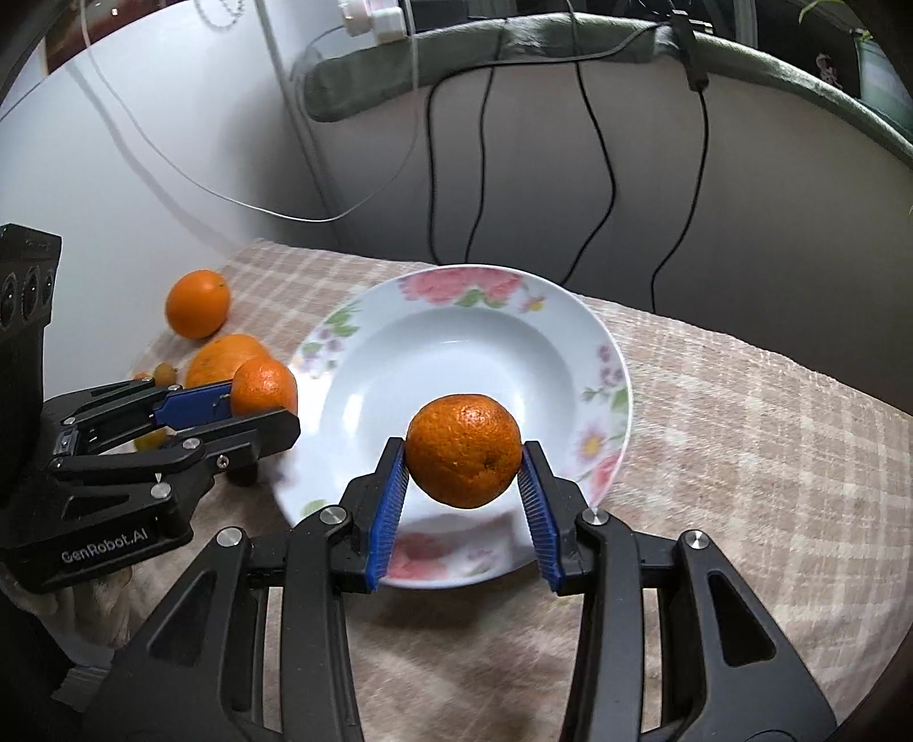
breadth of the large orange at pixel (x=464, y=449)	3.7 cm
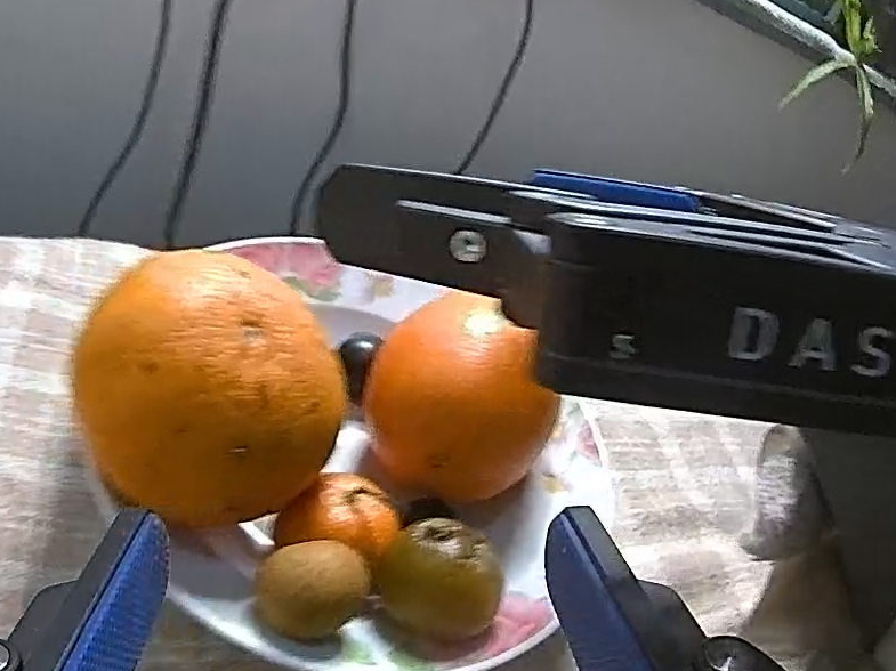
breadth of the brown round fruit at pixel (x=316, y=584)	2.8 cm
